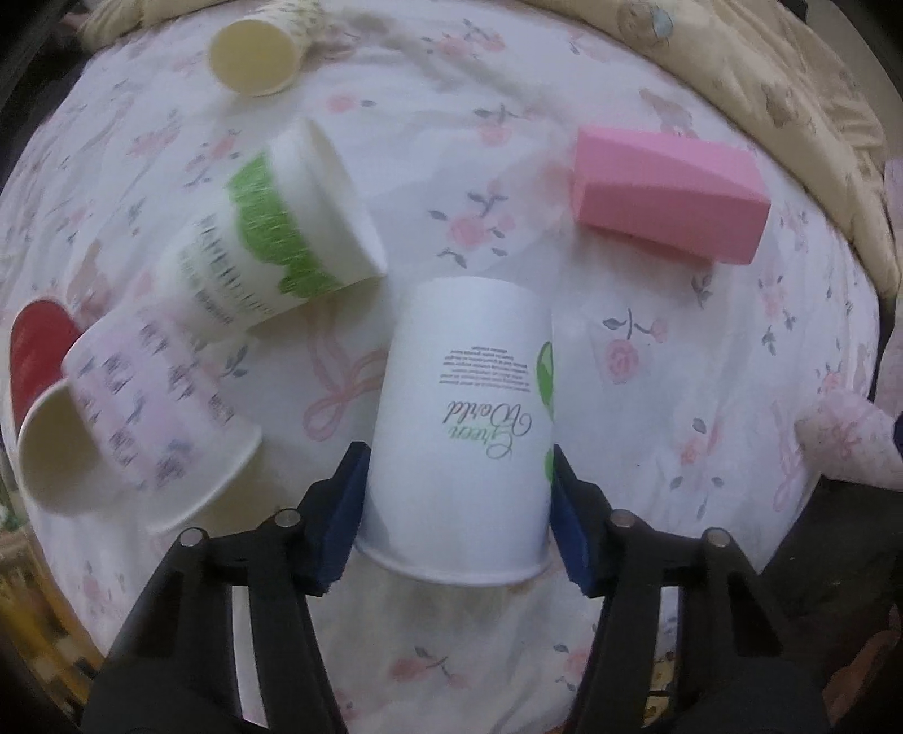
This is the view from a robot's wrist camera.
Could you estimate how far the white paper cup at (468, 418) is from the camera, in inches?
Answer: It's about 3.4 inches away.
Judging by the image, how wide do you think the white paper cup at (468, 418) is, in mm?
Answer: Roughly 51 millimeters.
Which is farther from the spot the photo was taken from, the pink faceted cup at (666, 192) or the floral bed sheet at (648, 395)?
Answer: The floral bed sheet is the more distant one.
